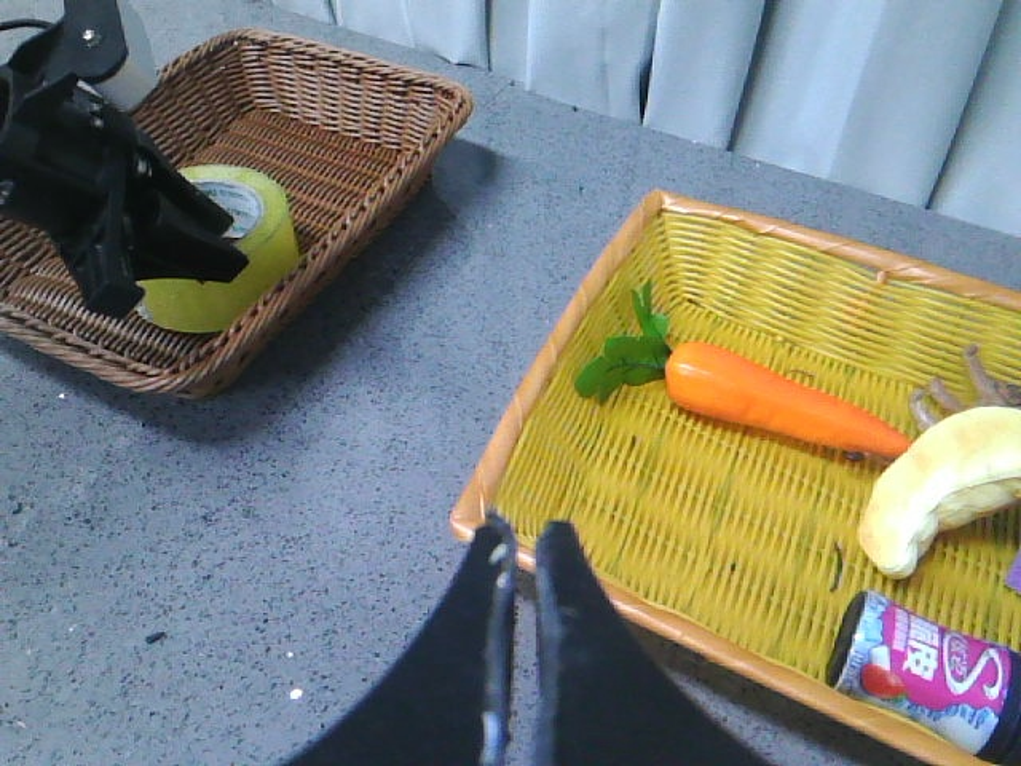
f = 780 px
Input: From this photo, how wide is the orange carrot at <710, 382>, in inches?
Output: 1.2 inches
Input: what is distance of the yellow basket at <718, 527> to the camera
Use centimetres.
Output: 42.0 centimetres
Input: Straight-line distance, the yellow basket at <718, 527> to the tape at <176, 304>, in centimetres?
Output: 34.0 centimetres
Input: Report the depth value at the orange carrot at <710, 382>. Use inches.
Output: 17.4 inches
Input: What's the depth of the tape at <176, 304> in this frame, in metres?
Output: 0.471 metres
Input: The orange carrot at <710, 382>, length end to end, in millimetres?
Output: 133 millimetres
